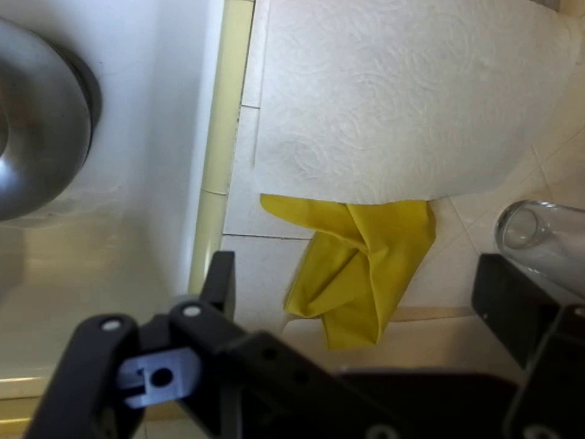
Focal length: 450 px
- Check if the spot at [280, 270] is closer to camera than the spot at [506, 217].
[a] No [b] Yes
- [b]
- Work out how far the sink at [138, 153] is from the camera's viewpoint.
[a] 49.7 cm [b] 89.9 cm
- [a]
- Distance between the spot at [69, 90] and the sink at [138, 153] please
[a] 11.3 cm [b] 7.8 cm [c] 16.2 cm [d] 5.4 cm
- [a]
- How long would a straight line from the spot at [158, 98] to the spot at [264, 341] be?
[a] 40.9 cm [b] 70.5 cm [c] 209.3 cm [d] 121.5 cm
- [a]
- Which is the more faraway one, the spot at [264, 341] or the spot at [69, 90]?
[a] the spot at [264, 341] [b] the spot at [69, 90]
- [b]
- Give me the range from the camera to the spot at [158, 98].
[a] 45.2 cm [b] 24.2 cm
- [a]
